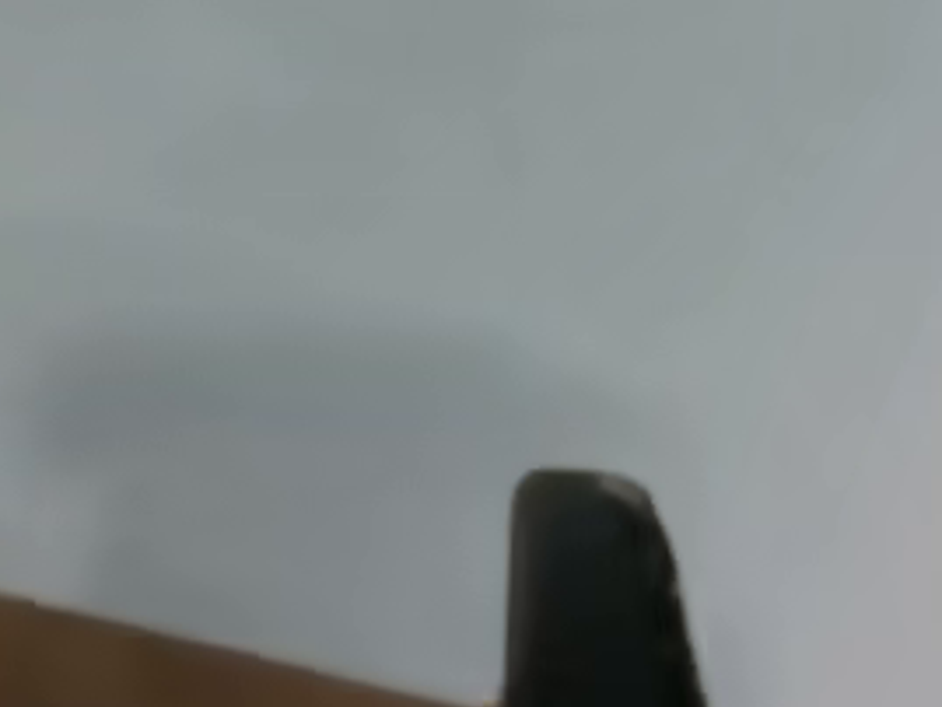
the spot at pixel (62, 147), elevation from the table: 0.0 inches
